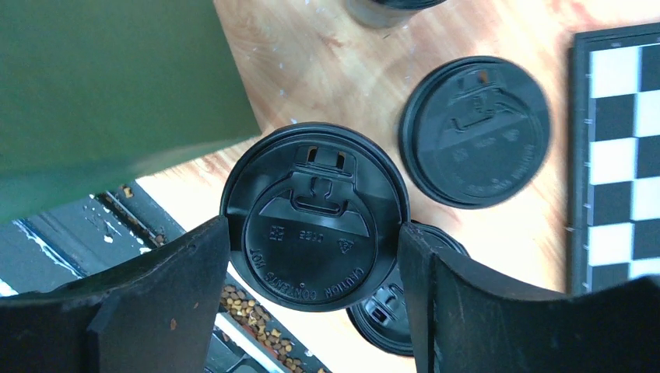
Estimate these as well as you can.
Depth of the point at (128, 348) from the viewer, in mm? 72 mm
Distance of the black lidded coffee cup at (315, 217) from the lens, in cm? 14.3 cm
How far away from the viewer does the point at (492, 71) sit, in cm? 17.8 cm
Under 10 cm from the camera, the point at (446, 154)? no
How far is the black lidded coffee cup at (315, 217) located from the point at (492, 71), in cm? 12.5 cm
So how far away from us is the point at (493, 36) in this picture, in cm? 27.4 cm
